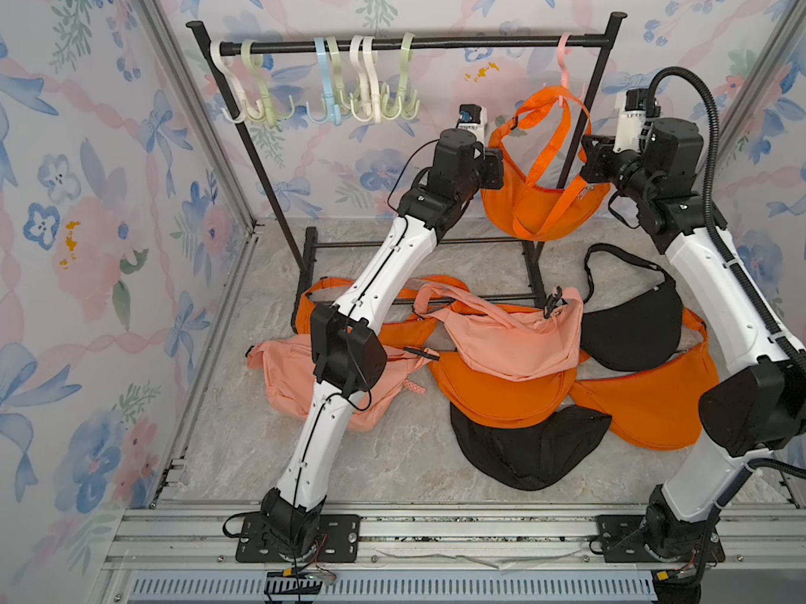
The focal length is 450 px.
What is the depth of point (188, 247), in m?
0.998
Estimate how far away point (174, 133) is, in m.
0.929
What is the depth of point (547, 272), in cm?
113.2
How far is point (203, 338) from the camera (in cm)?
106.6
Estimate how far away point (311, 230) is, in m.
1.201
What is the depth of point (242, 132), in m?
0.783
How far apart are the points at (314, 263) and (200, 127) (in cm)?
40.0
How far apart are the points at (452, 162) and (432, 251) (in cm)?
13.6
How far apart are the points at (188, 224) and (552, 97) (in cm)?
80.6
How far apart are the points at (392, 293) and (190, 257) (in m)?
0.618
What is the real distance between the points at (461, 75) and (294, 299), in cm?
63.1
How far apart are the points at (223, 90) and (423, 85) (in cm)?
41.8
